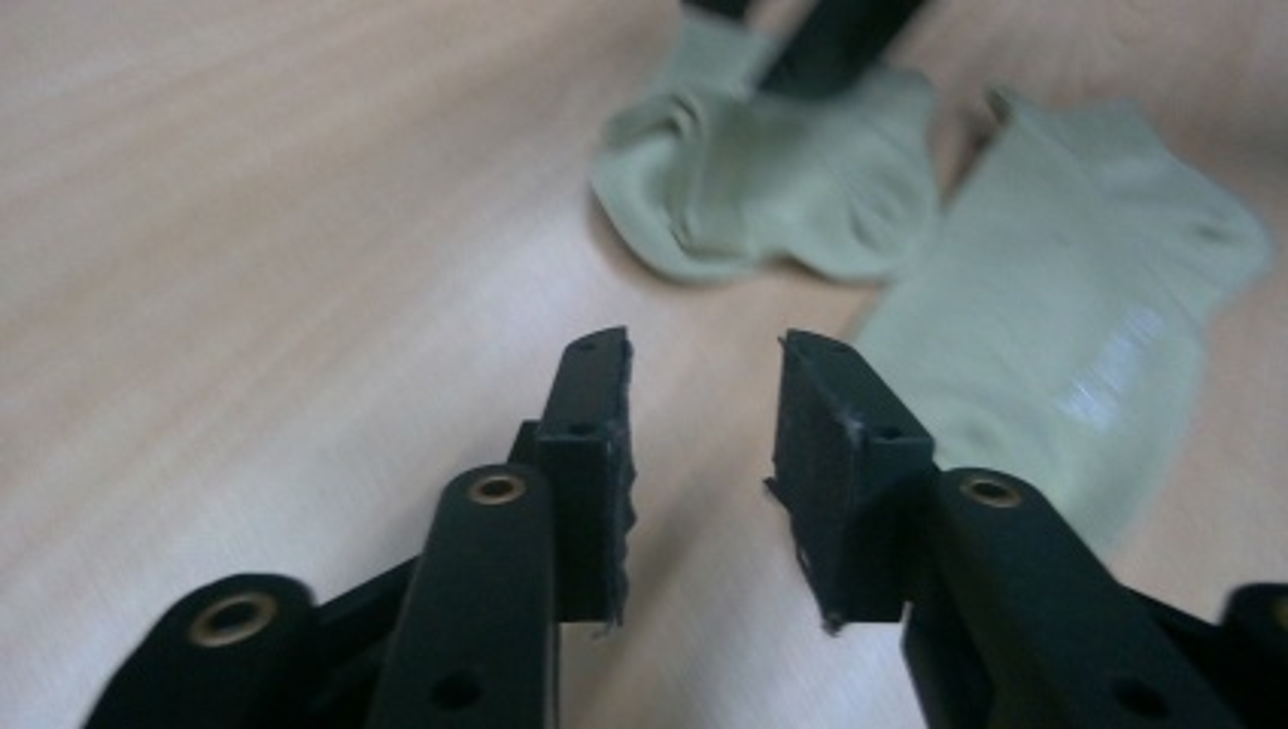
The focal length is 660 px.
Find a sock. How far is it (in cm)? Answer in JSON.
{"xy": [1031, 341], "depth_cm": 17.0}
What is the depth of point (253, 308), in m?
0.147
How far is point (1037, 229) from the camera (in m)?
0.192
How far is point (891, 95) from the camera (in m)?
0.216
